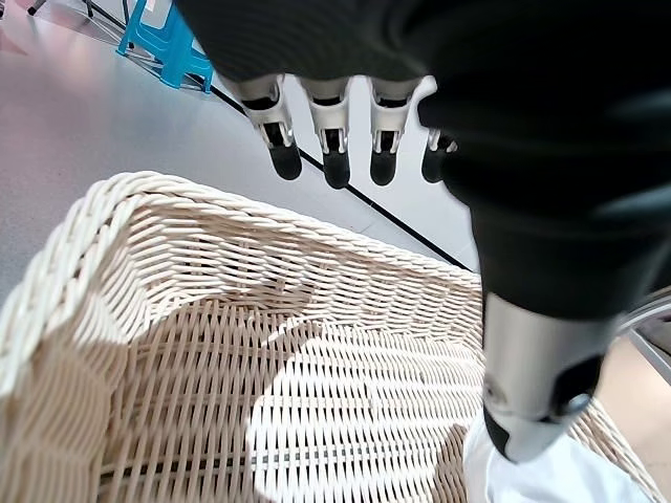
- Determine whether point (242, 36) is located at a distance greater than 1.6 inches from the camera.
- Yes.
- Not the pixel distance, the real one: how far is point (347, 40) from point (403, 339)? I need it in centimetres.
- Roughly 26.4 centimetres.
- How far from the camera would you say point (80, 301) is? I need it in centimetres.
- Roughly 11.4 centimetres.
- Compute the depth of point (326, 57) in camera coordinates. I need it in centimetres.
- Roughly 7.0 centimetres.
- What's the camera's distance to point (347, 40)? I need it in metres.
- Roughly 0.064 metres.
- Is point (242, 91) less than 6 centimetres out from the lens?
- No.
